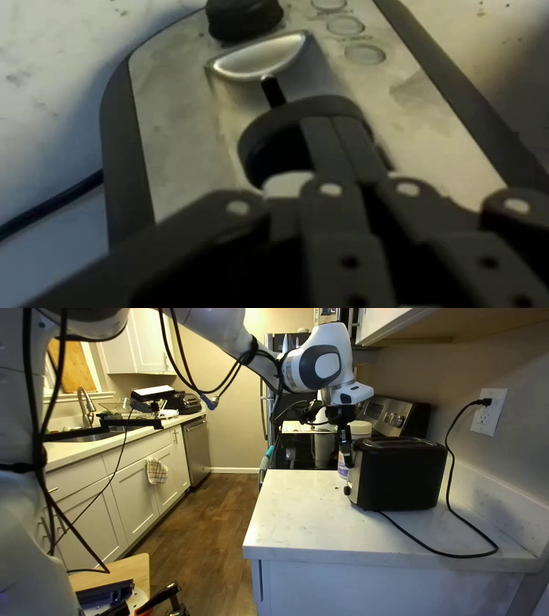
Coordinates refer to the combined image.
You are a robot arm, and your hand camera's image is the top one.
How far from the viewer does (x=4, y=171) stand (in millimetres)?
312

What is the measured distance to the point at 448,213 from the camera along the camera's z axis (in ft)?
0.41

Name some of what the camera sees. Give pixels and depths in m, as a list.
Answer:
- black knob [244, 9]: 0.239 m
- toaster lever [259, 138]: 0.200 m

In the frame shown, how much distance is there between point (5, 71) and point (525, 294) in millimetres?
247

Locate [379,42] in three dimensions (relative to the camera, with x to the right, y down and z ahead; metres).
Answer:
(0.037, -0.040, 0.239)

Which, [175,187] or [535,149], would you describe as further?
[535,149]

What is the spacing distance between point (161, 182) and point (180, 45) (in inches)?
2.75

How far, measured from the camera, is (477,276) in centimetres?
9.7

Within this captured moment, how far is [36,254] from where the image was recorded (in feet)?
1.14

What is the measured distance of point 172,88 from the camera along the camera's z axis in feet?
0.78

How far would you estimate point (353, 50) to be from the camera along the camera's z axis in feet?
0.77

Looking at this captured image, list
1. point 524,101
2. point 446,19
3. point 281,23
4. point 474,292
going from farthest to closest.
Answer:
point 524,101, point 446,19, point 281,23, point 474,292

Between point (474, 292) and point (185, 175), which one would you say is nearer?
point (474, 292)

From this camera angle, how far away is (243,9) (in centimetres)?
23.9

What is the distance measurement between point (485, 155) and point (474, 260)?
107mm

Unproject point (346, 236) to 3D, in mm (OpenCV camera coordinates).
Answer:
(11, 13, 107)

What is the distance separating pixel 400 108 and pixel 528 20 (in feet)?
0.51

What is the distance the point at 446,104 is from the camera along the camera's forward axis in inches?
8.54
